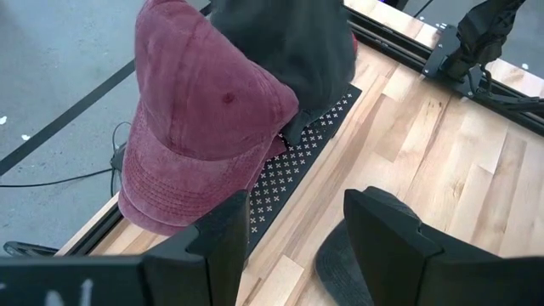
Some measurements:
- After a quarter turn to the right, which edge would the brim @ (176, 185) be closer to, the top or bottom?
- Top
- After mirroring the image left-to-right, on which side of the gripper, right or left, would the brim sit?
- Right
- If the gripper moved right, as seen from its wrist camera, would that carry it toward the maroon hat?
- No
- Taking the top-left corner as the origin, which would have the minimum y pixel coordinate, the brim or the maroon hat?
- The maroon hat
